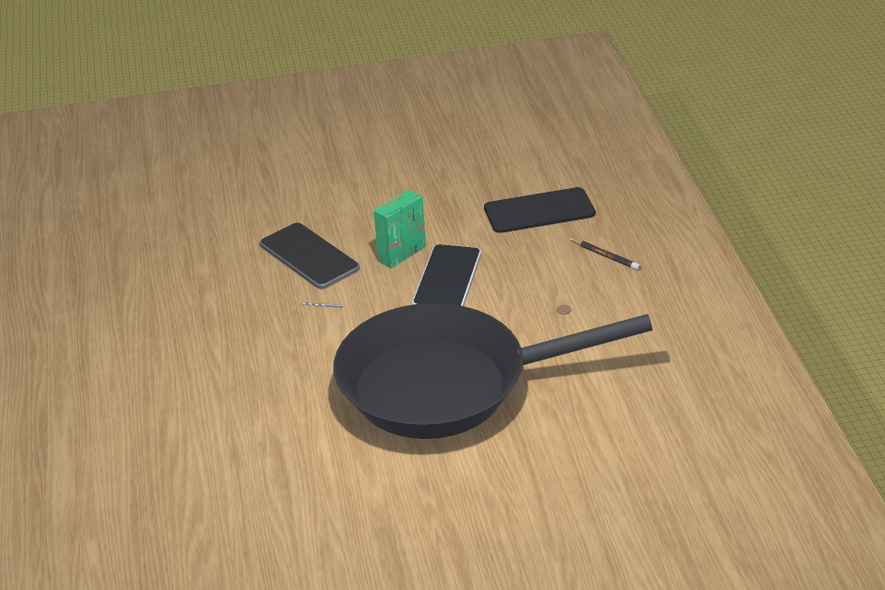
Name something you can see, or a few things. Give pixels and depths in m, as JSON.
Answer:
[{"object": "box", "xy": [399, 229], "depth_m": 2.301}, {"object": "phone", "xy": [447, 275], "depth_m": 2.292}]

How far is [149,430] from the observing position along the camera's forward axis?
2.073m

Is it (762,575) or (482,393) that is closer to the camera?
(762,575)

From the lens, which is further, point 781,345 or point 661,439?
point 781,345

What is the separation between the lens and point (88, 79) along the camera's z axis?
167.75 inches

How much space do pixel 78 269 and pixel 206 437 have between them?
0.429 m

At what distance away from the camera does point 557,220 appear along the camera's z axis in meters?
2.389

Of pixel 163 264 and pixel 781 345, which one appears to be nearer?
pixel 781 345

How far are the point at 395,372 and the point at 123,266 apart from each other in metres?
0.473

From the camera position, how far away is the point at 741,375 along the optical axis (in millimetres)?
2106

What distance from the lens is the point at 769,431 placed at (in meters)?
2.020

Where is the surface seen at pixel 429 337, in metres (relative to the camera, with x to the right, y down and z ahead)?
(-0.018, 0.057, 2.185)

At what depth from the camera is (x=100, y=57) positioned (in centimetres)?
435.2

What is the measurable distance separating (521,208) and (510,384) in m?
0.421

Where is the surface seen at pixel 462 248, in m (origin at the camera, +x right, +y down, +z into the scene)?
(0.028, -0.066, 2.341)

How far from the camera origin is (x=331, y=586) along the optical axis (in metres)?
1.850

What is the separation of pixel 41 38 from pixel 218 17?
47.9 centimetres

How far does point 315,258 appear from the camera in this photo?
2337 millimetres
